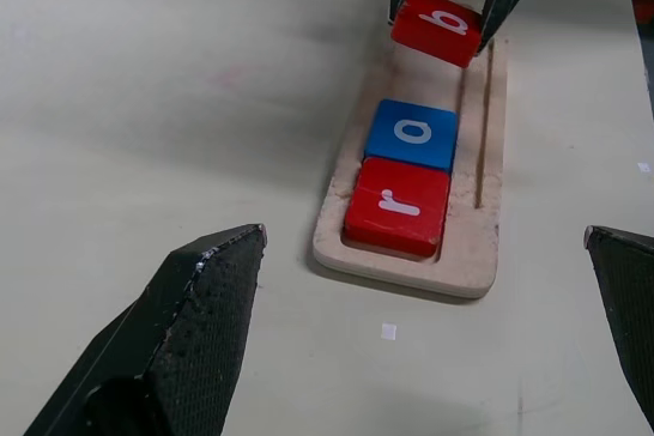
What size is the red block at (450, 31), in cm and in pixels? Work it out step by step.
Real span ≈ 2.8 cm
Edges: (399, 11), (479, 43)
Apparent span = √((479 − 399)² + (43 − 11)²) = 86 px
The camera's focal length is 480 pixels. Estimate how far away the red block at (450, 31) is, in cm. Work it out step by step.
Distance = focal length × real span / apparent span = 480 × 2.8 / 86 = 15.6 cm
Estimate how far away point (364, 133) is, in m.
0.176
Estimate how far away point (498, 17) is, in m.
0.155
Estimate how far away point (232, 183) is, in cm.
16.8
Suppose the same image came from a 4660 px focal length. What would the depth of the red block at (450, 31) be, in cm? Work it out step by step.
Distance = focal length × real span / apparent span = 4660 × 2.8 / 86 = 151.7 cm
